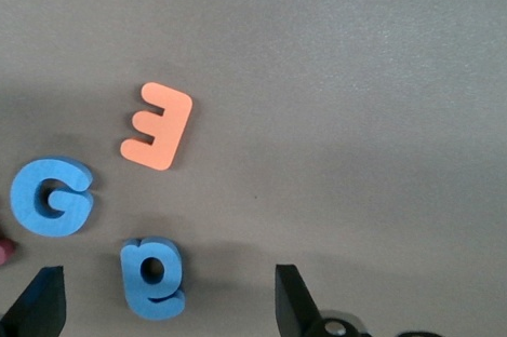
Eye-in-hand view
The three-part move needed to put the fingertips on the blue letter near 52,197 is 1.8 inches to the left, 1.3 inches up and 0.2 inches forward.
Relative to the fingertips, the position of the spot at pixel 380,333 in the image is lower.
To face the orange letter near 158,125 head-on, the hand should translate 0.2 inches to the left and 2.4 inches up.
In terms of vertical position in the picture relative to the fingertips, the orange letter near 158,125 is further up.
